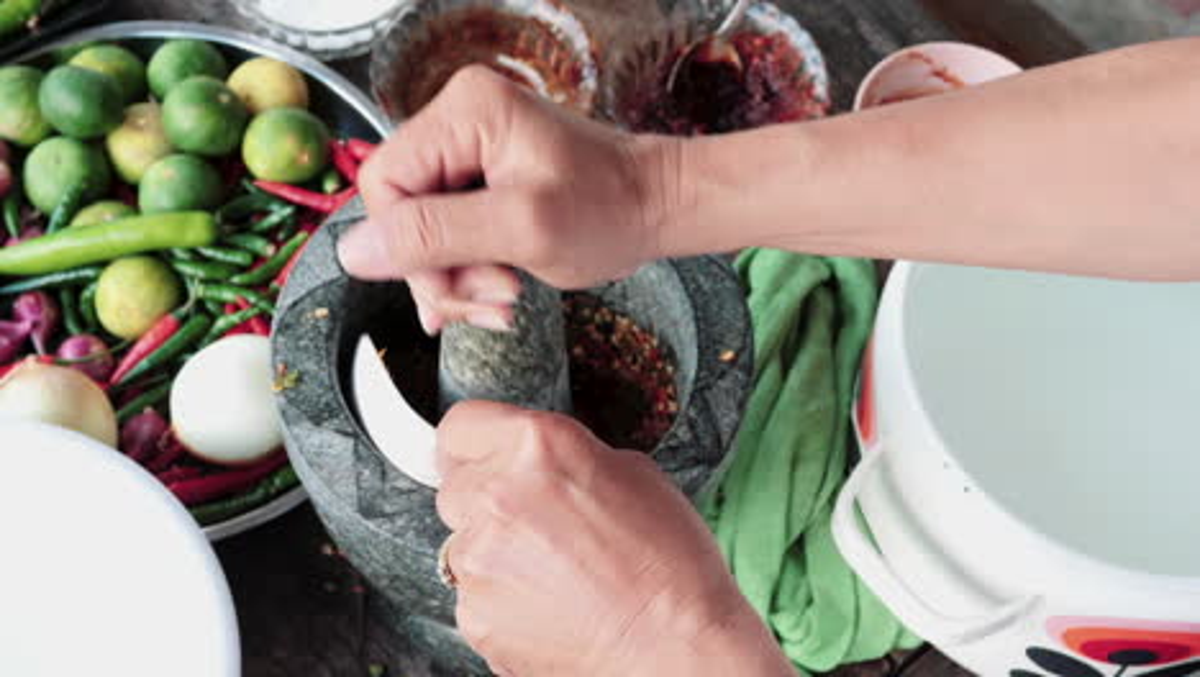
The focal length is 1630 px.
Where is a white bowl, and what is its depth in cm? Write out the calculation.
Location: (929, 73)
Opposite edges: (860, 88), (1008, 60)
Apparent span = √((1008 − 860)² + (88 − 60)²) = 151 px
Real span ≈ 8.4 cm
Depth = focal length × real span / apparent span = 1630 × 8.4 / 151 = 90.7 cm
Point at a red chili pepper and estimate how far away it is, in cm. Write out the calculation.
Location: (224, 480)
Opposite edges: (175, 496), (285, 462)
Apparent span = √((285 − 175)² + (496 − 462)²) = 115 px
Real span ≈ 5.7 cm
Depth = focal length × real span / apparent span = 1630 × 5.7 / 115 = 80.8 cm
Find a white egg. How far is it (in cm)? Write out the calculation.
Location: (229, 401)
Opposite edges: (224, 462), (232, 337)
Apparent span = √((232 − 224)² + (462 − 337)²) = 125 px
Real span ≈ 6.1 cm
Depth = focal length × real span / apparent span = 1630 × 6.1 / 125 = 79.5 cm
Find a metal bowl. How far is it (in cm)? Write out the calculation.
Location: (324, 103)
Opposite edges: (232, 32), (298, 503)
Apparent span = √((298 − 232)² + (503 − 32)²) = 476 px
Real span ≈ 26.7 cm
Depth = focal length × real span / apparent span = 1630 × 26.7 / 476 = 91.4 cm
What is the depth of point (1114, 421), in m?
0.698
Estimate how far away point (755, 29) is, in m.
0.904
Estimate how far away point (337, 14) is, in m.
0.934
